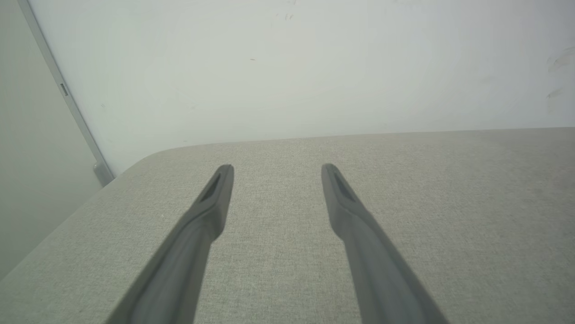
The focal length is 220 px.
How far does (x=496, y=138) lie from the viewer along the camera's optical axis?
412 millimetres

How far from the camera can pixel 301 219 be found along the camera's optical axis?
0.279 meters

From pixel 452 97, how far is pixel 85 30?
106.2cm

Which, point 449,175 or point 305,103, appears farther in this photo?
point 305,103

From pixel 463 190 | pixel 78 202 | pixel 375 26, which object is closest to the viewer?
pixel 463 190

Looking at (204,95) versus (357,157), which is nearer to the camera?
(357,157)

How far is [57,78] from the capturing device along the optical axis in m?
0.641

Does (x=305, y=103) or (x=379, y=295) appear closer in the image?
(x=379, y=295)

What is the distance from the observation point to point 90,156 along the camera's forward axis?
765mm

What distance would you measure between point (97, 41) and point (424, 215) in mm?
881

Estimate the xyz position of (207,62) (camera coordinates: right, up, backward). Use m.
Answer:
(-0.224, 0.280, -0.615)

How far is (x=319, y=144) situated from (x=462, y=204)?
25.7cm

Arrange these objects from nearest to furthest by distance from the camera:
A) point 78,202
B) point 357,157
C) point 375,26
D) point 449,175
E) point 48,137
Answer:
point 449,175 < point 357,157 < point 375,26 < point 48,137 < point 78,202

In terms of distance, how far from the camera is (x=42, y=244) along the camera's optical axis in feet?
1.003

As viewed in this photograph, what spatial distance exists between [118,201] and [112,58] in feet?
1.663

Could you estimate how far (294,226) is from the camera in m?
0.270

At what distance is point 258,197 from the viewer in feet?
1.057

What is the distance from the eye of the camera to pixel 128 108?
704mm

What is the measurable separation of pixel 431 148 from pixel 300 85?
0.377 meters

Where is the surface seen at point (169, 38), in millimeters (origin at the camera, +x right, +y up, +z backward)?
(-322, 337, -588)

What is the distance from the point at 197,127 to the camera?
0.723m

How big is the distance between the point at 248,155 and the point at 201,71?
351mm

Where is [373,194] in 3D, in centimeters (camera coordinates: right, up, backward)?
(11.7, -4.3, -30.2)
